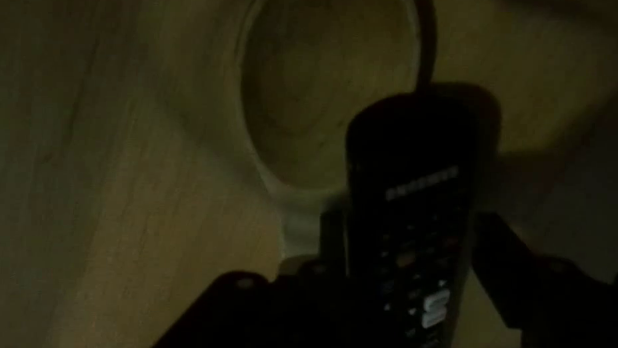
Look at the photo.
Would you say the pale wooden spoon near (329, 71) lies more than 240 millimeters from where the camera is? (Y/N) N
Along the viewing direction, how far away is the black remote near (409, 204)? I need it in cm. I'd say 16.2 centimeters.
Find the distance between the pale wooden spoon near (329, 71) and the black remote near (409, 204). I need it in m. roughly 0.051 meters
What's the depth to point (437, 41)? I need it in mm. Estimated at 159 millimeters.
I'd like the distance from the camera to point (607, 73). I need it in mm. Looks like 179 millimeters.
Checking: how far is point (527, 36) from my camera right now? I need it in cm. About 16.5 centimeters.
